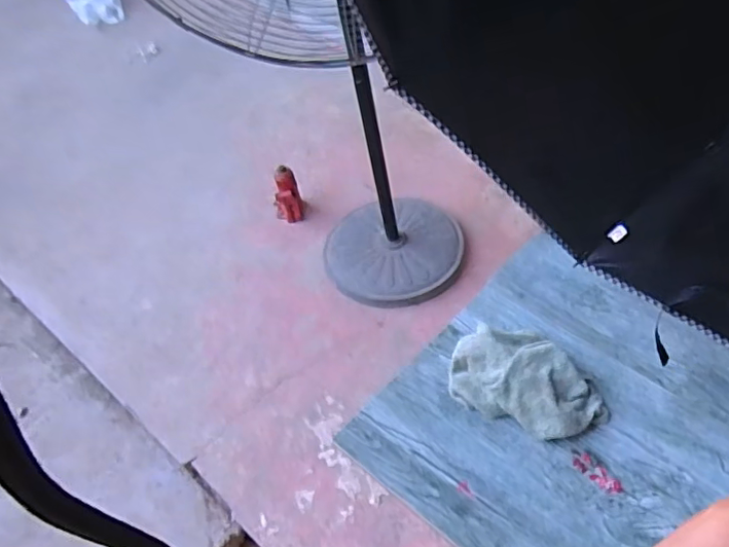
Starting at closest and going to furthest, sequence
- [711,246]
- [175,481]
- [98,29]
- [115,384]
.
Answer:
[711,246] → [175,481] → [115,384] → [98,29]

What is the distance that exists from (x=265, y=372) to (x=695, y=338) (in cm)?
98.8

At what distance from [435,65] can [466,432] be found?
17.42 inches

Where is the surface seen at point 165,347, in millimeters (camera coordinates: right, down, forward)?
(-486, 187, 1522)

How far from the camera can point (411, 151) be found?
166.2 cm

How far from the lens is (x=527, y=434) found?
72.6 cm

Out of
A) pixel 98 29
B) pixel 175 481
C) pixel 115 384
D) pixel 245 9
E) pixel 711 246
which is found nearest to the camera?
pixel 711 246

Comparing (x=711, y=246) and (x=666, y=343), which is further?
(x=666, y=343)

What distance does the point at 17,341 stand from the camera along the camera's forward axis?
1.579 meters

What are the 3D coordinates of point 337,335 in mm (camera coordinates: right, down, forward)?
(-63, 158, 1484)

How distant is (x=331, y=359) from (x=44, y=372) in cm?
68.2

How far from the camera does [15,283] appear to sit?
1.672 m

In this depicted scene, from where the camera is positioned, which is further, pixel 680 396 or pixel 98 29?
pixel 98 29

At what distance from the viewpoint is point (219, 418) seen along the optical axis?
1.367 meters

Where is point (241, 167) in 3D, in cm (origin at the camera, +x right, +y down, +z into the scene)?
(-37.7, -32.7, 195.2)

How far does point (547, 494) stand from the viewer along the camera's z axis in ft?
2.219

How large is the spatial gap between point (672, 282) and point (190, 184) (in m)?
1.557

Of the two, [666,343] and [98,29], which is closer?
[666,343]

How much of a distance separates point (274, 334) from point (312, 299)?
13.4 centimetres

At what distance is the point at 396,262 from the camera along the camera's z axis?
1573 mm

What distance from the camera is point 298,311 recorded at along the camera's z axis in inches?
61.43

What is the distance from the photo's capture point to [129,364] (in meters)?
1.501

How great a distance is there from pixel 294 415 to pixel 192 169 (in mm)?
976
